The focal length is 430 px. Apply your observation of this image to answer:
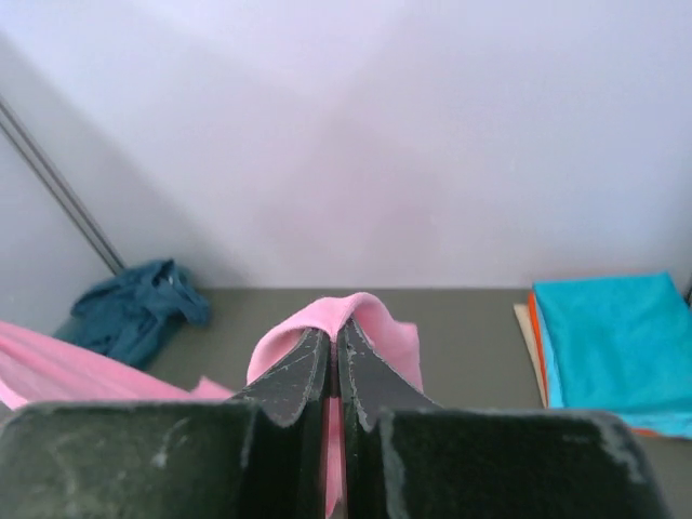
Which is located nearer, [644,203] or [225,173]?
[644,203]

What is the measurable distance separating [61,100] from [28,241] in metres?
0.298

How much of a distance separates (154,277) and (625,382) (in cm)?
84.7

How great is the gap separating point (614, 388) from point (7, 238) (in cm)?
106.7

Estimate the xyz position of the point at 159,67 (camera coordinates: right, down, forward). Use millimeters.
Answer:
(-298, -312, 670)

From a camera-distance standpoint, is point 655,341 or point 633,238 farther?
point 633,238

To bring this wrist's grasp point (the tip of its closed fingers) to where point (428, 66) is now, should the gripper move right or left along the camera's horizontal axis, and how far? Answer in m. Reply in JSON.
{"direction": "right", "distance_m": 0.117}

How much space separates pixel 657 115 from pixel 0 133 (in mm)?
1101

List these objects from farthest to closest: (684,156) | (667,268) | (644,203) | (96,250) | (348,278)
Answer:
(96,250) > (348,278) > (667,268) > (644,203) > (684,156)

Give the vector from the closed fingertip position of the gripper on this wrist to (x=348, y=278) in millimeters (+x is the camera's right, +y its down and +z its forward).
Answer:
(9, 12, 743)

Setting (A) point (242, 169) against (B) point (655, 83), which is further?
(A) point (242, 169)

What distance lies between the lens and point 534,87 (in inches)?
22.19

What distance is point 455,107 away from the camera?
606 mm

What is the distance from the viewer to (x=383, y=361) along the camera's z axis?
9.9cm

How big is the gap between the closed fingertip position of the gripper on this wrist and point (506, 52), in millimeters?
536

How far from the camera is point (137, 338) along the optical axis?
892mm

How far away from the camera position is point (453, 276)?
82.0 cm

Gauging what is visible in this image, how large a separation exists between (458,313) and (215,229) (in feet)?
1.706

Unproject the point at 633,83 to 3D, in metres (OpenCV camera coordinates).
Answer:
(0.366, -0.229, 0.534)

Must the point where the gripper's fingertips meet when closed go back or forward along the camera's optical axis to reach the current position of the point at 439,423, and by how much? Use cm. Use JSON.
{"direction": "back", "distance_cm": 11.6}

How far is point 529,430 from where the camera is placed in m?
0.033

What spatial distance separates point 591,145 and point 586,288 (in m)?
0.218

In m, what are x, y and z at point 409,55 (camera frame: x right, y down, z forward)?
(0.086, -0.283, 0.574)

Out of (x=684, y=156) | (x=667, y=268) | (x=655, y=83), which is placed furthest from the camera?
(x=667, y=268)

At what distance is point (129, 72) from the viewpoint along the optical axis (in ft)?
2.263

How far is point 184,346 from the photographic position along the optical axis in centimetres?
89.1

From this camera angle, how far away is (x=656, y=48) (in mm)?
503
